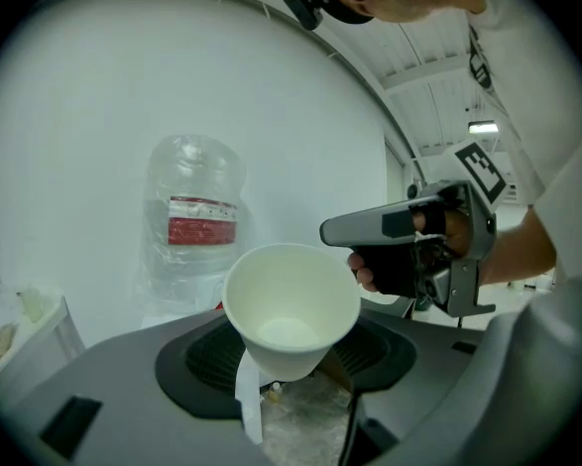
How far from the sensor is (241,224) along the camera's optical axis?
0.578 metres

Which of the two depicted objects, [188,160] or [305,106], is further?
[305,106]

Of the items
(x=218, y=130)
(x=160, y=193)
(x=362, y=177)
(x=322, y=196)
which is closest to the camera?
(x=160, y=193)

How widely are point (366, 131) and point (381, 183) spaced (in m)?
0.533

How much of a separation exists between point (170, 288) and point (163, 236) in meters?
0.105

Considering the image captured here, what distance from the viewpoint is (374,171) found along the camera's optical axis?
126.2cm

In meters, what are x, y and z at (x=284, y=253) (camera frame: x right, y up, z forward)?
(-0.004, -0.012, 0.086)

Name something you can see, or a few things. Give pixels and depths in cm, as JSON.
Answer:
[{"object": "white paper cup", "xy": [291, 304], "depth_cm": 9.3}]

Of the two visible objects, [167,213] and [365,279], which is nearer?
[365,279]

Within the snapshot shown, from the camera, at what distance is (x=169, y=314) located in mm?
272

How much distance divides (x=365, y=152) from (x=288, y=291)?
1.461 m

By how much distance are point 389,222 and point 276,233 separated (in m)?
0.595

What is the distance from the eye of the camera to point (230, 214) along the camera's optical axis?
349 millimetres

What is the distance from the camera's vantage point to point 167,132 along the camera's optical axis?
0.382 m

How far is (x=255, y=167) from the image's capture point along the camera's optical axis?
1.977 ft

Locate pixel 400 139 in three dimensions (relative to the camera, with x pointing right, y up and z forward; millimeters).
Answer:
(1704, 1478, 1839)

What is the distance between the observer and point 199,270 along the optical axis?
27.9 cm

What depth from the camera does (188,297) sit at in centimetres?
26.6
